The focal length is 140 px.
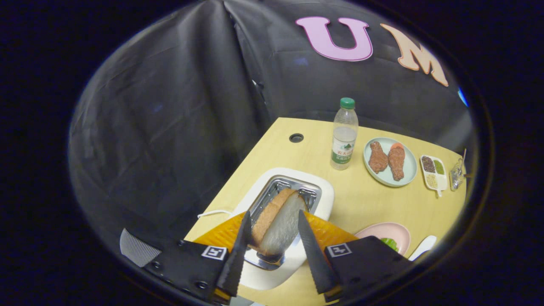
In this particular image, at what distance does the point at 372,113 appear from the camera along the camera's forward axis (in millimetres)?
541

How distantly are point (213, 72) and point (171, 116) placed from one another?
0.961 ft

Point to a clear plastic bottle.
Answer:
(343, 140)

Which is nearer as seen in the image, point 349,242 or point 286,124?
point 349,242

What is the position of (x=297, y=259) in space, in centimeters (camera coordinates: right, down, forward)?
(2.4, 13.3, 11.7)

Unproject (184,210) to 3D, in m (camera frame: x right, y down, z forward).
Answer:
(-0.503, 0.324, 0.595)

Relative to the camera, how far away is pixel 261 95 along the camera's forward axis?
0.706 m

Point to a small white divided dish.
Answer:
(442, 182)

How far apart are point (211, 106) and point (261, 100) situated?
0.289 m

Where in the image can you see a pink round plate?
(393, 231)

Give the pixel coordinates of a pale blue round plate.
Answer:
(409, 168)

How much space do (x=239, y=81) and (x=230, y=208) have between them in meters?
0.640

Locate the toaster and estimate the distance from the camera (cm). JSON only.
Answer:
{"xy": [316, 208], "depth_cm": 16.7}

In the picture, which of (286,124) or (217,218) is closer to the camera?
(217,218)

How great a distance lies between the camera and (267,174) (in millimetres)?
232

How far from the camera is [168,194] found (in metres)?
0.504

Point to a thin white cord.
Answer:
(215, 211)

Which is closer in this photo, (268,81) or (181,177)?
(181,177)

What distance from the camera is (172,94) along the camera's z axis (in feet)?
1.263

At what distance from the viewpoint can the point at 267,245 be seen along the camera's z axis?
10.8cm

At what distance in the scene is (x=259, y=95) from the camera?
2.280 feet

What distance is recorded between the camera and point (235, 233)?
9.1 cm

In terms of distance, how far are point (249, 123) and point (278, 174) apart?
592 mm
